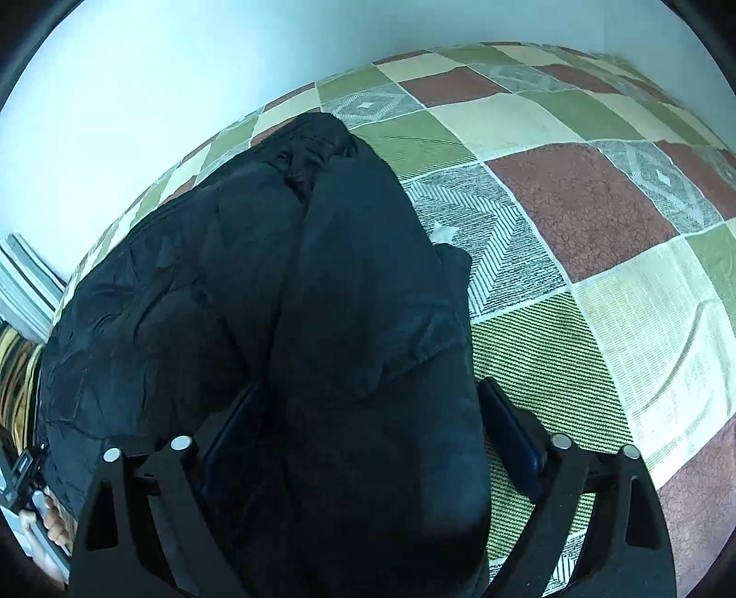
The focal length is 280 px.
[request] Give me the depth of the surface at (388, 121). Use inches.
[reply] Approx. 8 in
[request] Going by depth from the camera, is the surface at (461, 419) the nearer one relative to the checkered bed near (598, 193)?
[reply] Yes
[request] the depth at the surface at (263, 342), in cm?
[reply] Approx. 11 cm
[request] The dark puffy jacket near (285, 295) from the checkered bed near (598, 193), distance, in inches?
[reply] Approx. 7 in
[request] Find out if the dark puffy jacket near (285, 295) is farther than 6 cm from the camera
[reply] Yes
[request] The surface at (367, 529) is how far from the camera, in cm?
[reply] Approx. 7 cm
